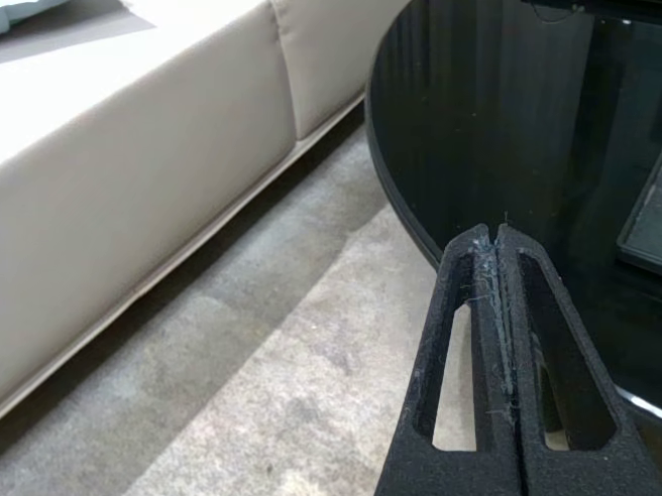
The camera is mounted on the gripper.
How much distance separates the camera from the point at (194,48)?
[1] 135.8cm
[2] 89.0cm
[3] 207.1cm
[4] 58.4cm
[2]
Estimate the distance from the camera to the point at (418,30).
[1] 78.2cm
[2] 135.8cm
[1]
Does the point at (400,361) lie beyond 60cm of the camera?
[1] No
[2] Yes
[2]
